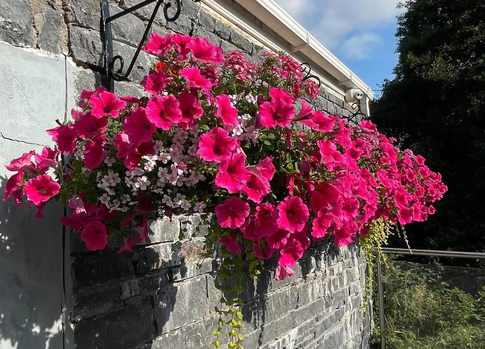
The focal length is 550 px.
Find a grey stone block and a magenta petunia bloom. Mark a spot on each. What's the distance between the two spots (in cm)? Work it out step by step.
Grey stone block: pixel (101, 268), depth ~ 124.3 cm
Magenta petunia bloom: pixel (232, 173), depth ~ 96.4 cm
Difference across the image ~ 37.1 cm
Depth difference = 124.3 - 96.4 = 27.9 cm
Distance = sqrt(difference across the image**2 + depth difference**2) = sqrt(37.1**2 + 27.9**2) = 46.4 cm
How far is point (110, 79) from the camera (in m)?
1.348
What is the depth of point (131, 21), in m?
1.466
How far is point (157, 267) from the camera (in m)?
1.411
